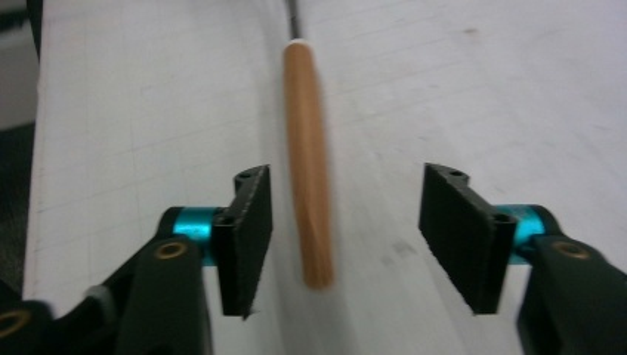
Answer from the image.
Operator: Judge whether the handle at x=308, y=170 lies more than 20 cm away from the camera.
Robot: no
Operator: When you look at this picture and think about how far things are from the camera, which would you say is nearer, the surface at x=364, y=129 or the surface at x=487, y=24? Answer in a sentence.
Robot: Weighing the surface at x=364, y=129 against the surface at x=487, y=24 for camera distance, the nearer is the surface at x=364, y=129.
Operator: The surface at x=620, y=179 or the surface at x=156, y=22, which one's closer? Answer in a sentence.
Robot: Comparing the surface at x=156, y=22 and the surface at x=620, y=179, the smaller distance from the camera belongs to the surface at x=620, y=179.
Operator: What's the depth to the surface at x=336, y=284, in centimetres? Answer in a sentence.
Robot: Looking through the camera, the surface at x=336, y=284 is about 13.5 cm away.
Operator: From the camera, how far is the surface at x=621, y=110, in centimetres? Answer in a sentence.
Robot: The surface at x=621, y=110 lies at roughly 17.0 cm from the camera.
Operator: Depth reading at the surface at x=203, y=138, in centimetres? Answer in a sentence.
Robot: Relative to the camera, the surface at x=203, y=138 sits at a depth of 17.0 cm.
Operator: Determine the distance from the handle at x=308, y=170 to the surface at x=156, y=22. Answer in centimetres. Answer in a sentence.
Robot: The straight-line distance between the handle at x=308, y=170 and the surface at x=156, y=22 is 16.0 cm.
